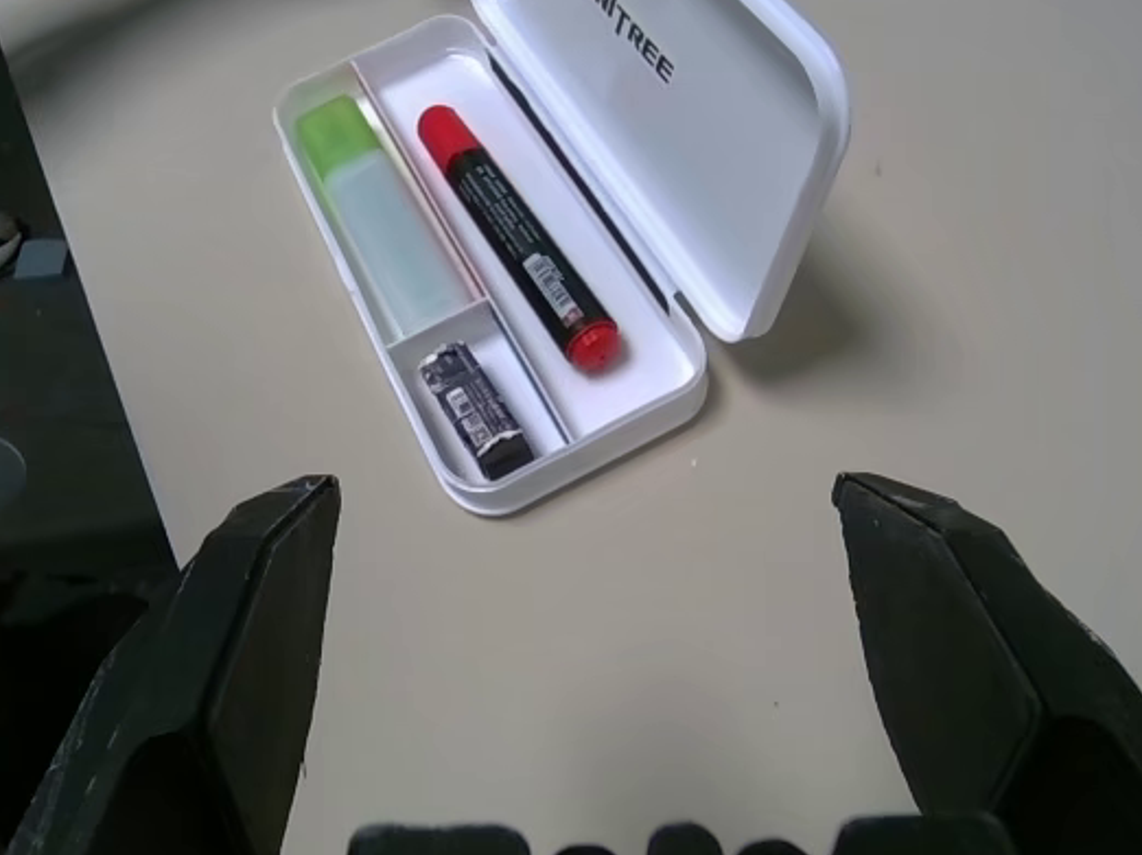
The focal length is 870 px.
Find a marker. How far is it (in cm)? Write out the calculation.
Pixel: (574, 320)
Endpoints: (497, 252), (539, 221)
Span in pixels = sqrt((539 - 497)^2 + (252 - 221)^2) = 52 px
True span: about 1.7 cm
Depth = focal length * true span / span in pixels = 870 * 1.7 / 52 = 28.4 cm
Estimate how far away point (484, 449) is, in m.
0.25
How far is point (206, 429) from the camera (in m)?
0.28
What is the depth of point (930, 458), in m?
0.24
